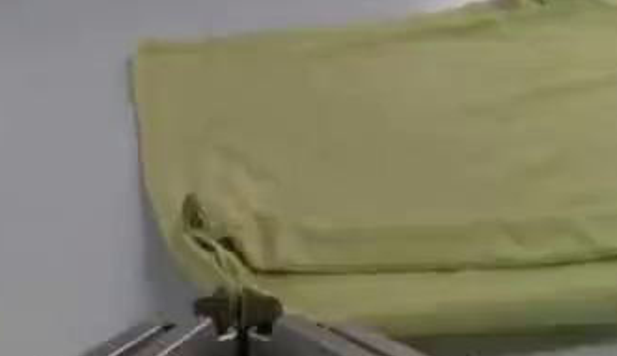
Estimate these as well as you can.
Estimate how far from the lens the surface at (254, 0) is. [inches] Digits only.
20.9
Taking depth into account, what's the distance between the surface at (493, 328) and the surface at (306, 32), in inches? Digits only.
11.1
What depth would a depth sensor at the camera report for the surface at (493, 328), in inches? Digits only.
10.0
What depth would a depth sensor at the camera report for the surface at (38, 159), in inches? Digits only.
13.5
